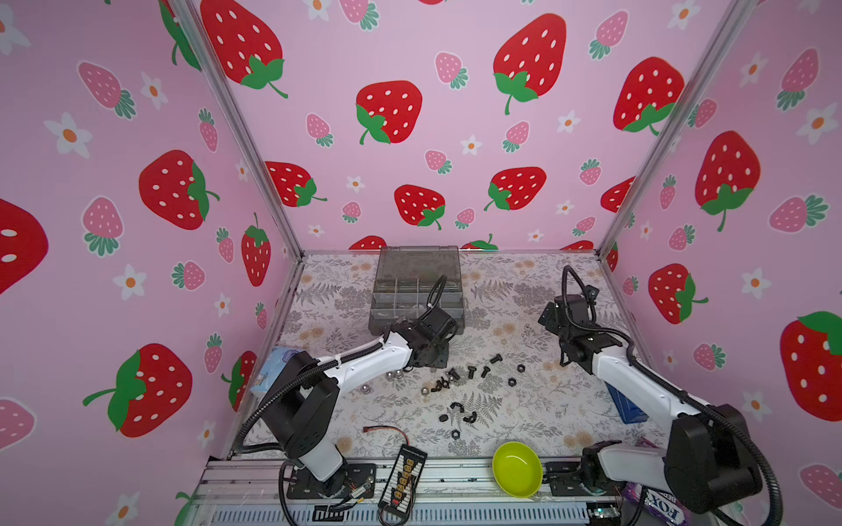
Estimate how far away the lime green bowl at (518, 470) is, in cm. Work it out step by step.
Endpoints: (492, 470), (543, 470)
Physical size ≈ 11.7 cm
Apparent size = 543 - 492 = 51 px
Focal length ≈ 320 px
Distance from the camera = focal length · physical size / apparent size = 320 · 11.7 / 51 = 73.4 cm
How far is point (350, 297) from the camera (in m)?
1.097
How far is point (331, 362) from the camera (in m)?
0.497
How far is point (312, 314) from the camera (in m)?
1.063
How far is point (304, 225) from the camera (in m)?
1.167
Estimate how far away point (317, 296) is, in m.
1.101
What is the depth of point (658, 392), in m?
0.489
